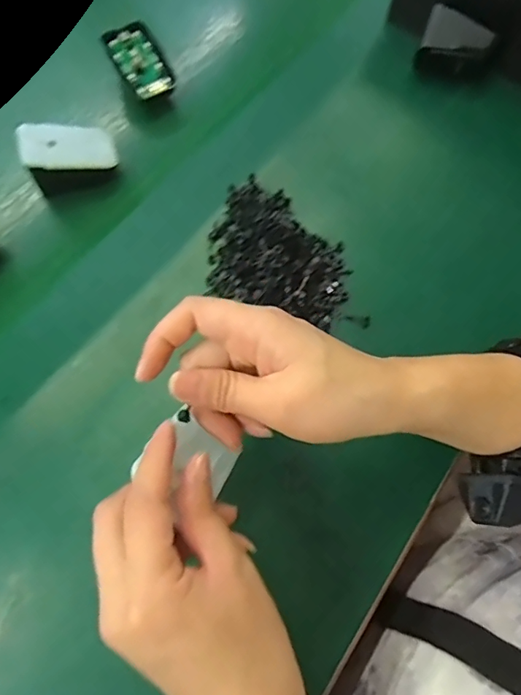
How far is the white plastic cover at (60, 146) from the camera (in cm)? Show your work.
Endpoints: (16, 146), (115, 147)
Real span ~ 7.5 cm
Span in pixels = sqrt((115 - 16)**2 + (147 - 146)**2) = 99 px
Focal length ~ 480 px
Distance = focal length * real span / span in pixels = 480 * 7.5 / 99 = 36.4 cm
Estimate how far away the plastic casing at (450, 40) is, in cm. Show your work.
Endpoints: (422, 34), (490, 58)
Real span ~ 6.6 cm
Span in pixels = sqrt((490 - 422)**2 + (58 - 34)**2) = 72 px
Distance = focal length * real span / span in pixels = 480 * 6.6 / 72 = 44.0 cm
